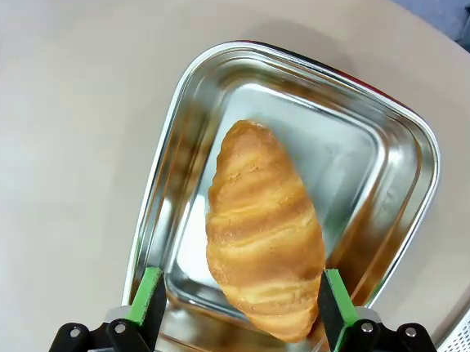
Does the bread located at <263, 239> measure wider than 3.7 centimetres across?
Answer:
Yes.
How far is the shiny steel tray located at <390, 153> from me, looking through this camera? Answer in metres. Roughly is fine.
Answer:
0.16
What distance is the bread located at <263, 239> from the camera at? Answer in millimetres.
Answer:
147
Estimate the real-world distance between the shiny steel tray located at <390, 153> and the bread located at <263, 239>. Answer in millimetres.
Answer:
92
